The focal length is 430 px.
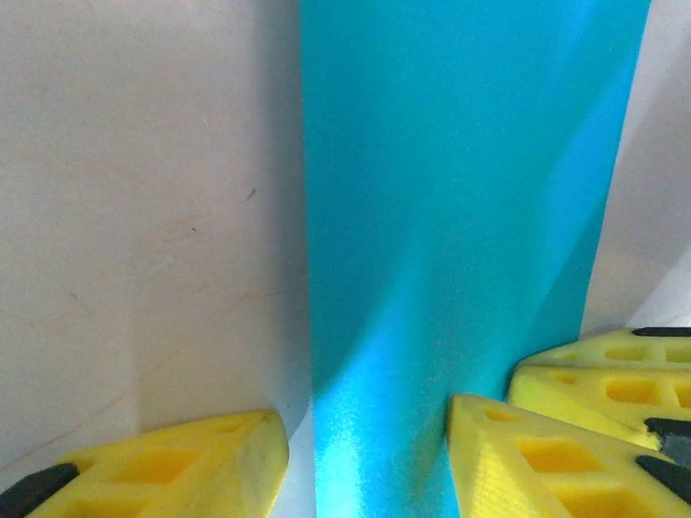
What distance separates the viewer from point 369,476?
9.9cm

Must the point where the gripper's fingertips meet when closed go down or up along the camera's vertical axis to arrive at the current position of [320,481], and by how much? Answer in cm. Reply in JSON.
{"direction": "down", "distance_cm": 1.8}

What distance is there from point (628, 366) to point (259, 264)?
0.310 feet

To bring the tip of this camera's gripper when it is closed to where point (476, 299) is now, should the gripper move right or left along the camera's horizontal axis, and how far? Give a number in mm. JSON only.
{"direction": "right", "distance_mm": 28}

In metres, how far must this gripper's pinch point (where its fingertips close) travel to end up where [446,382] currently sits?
0.024

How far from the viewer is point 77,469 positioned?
63mm

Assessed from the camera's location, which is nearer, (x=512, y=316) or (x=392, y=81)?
(x=392, y=81)

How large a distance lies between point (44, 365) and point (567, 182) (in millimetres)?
112

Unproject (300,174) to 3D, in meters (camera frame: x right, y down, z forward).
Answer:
(-0.008, -0.015, 0.074)

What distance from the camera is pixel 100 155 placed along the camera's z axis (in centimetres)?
6.1

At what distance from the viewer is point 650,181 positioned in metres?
0.120

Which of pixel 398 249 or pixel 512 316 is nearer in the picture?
pixel 398 249

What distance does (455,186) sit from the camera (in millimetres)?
84

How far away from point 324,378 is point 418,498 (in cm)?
4.9

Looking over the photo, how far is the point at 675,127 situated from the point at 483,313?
7.9cm

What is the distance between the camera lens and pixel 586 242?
11.4 cm

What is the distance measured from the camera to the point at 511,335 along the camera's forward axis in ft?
0.360

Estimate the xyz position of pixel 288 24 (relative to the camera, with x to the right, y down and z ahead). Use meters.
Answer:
(-0.009, -0.037, 0.066)

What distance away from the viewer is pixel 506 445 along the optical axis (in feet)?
0.223

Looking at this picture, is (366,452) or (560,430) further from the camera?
(366,452)

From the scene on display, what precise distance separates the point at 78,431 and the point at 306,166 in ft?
0.196

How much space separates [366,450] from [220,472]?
0.126ft

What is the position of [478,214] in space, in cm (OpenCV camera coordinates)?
(2.8, -0.9, 8.9)

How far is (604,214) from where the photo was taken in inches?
4.50

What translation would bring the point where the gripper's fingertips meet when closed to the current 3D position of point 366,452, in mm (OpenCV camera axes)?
(3, 9, 2)
